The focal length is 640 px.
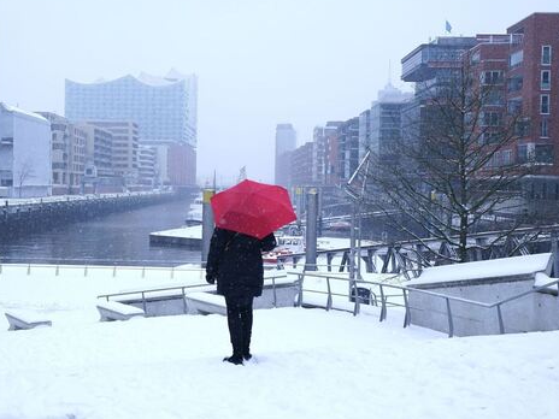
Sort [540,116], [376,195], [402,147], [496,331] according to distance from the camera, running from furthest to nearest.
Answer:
1. [540,116]
2. [376,195]
3. [402,147]
4. [496,331]

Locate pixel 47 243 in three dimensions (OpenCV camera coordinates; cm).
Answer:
(-2435, 361, 6535)

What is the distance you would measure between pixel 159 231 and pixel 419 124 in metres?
54.8

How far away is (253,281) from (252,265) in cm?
16

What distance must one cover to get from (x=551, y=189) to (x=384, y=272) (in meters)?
25.0

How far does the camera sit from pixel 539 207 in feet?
141

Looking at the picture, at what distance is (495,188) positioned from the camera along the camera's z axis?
1985 cm

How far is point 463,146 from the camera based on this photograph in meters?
19.5

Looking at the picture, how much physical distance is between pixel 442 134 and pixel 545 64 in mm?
30601

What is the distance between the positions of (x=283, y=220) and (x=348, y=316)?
7.39 metres

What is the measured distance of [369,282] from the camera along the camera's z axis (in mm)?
13259

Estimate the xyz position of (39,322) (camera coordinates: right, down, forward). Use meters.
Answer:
(-4.88, 2.29, 12.64)

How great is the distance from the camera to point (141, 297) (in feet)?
54.1

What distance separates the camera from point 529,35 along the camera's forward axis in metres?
47.4

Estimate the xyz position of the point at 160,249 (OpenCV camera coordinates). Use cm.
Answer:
(-1163, 396, 6169)

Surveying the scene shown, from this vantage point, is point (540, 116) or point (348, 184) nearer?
point (348, 184)

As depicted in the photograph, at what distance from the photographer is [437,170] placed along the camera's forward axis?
68.1 ft

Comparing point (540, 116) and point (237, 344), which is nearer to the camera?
point (237, 344)

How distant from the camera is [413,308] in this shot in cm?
1348

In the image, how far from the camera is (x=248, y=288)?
6.49 meters

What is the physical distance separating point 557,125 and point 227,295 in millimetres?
45846

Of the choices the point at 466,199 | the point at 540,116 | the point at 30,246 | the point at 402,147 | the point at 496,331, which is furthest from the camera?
the point at 30,246

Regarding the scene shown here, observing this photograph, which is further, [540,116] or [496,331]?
[540,116]
